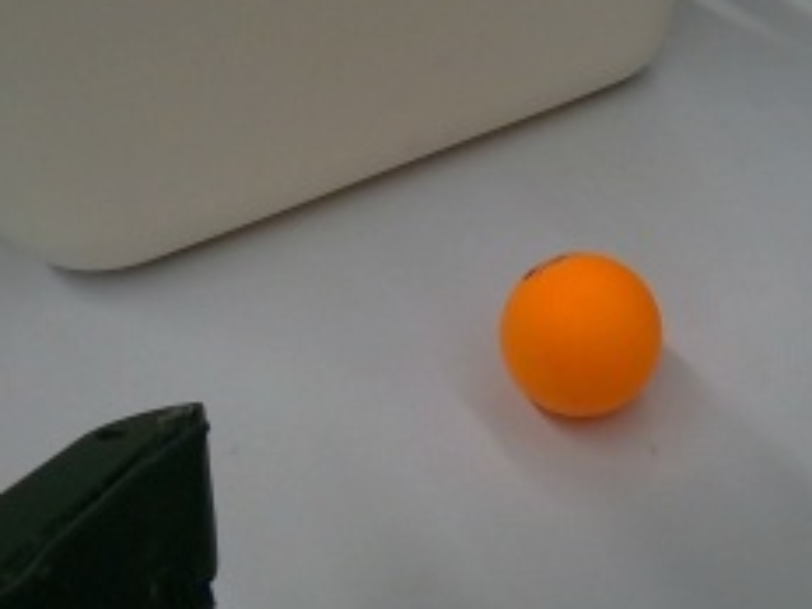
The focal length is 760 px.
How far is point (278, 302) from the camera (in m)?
0.221
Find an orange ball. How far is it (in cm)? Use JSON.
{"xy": [579, 330], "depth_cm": 17.4}
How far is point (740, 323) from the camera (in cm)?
22.0
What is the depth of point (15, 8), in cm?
16.1
